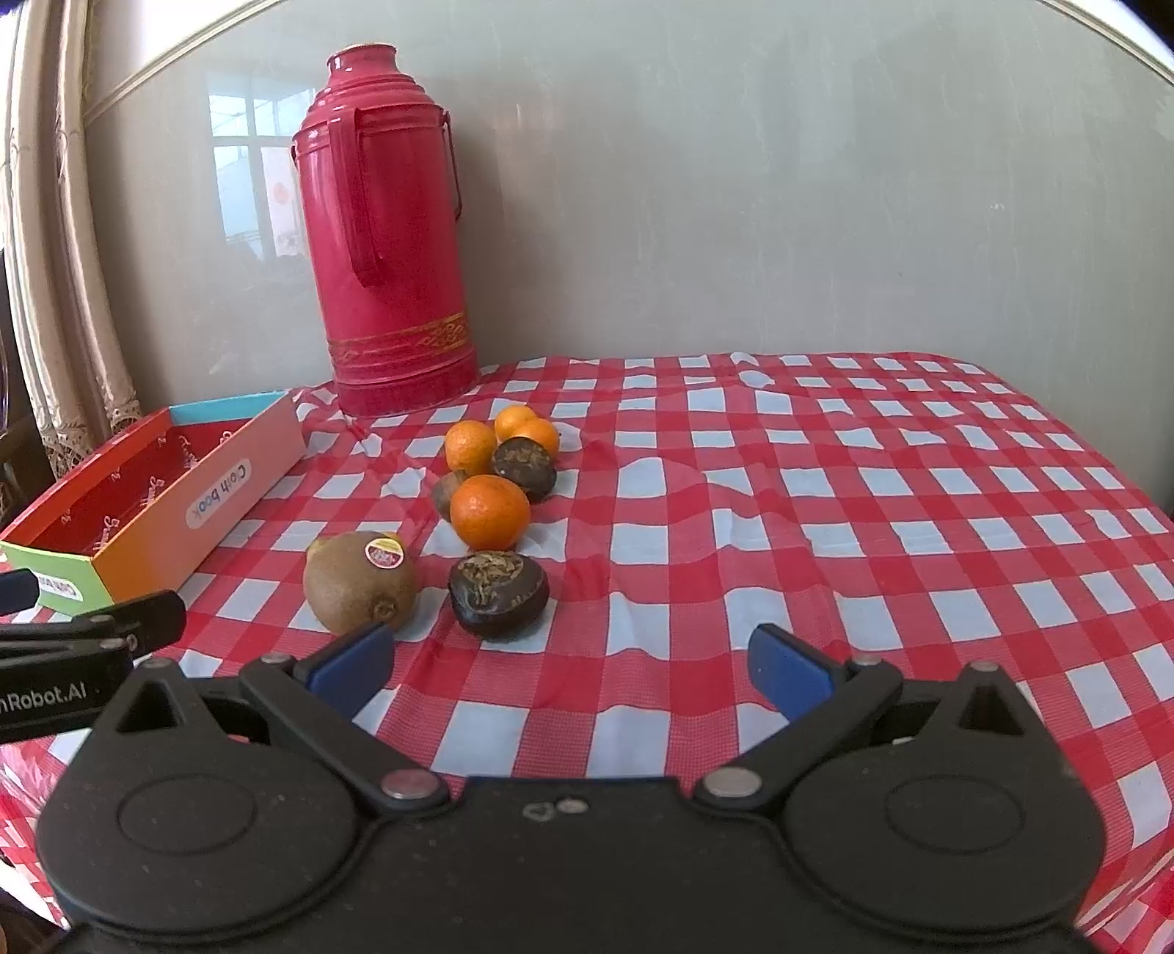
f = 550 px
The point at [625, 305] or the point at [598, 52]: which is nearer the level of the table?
point at [625, 305]
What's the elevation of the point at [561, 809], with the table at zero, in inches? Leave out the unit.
4.4
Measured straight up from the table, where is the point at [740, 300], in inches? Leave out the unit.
2.1
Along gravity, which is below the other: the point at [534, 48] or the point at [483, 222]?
point at [483, 222]
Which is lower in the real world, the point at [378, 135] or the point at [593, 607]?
point at [593, 607]
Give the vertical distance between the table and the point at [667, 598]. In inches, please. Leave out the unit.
0.0
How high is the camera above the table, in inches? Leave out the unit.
6.6
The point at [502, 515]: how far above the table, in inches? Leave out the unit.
0.9
